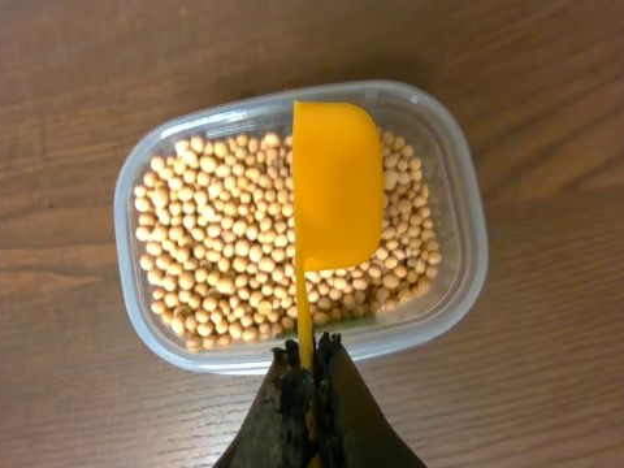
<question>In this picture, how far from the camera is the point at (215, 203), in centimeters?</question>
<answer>20 centimeters from the camera.</answer>
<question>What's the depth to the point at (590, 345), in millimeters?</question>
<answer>The point at (590, 345) sits about 240 millimeters away.</answer>
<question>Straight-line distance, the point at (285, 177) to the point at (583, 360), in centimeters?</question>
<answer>Around 20 centimeters, point to point.</answer>
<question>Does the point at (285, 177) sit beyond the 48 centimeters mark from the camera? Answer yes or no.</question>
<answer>no</answer>
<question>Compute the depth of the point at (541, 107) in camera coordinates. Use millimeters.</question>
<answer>256 millimeters or so.</answer>
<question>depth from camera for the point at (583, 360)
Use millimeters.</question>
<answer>Around 240 millimeters.</answer>
